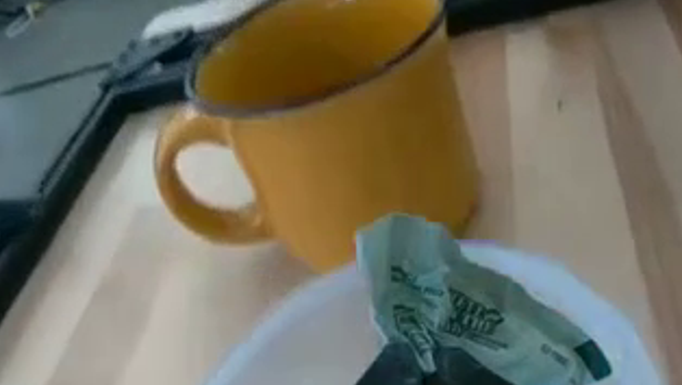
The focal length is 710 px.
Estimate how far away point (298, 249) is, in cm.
31.0
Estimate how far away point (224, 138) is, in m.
0.280
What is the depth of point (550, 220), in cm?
29.7
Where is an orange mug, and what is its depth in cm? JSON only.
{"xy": [372, 75], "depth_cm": 24.0}
